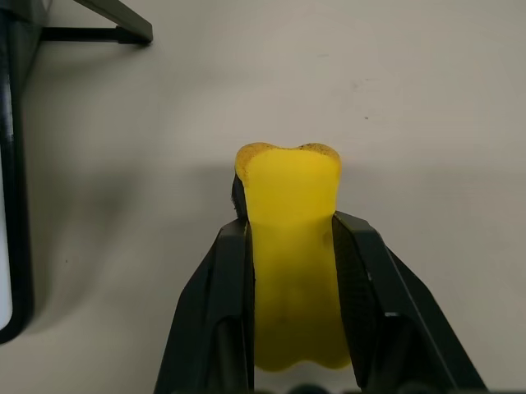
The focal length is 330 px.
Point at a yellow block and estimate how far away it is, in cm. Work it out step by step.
Location: (289, 184)
Edges: (287, 149), (297, 361)
Size in the image = sqrt((297 - 287)**2 + (361 - 149)**2) = 212 px
Real size ~ 5.9 cm
Distance = focal length * real size / size in the image = 330 * 5.9 / 212 = 9.2 cm
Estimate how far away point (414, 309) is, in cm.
6.2
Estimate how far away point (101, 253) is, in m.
0.106
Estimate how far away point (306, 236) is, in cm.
9.5
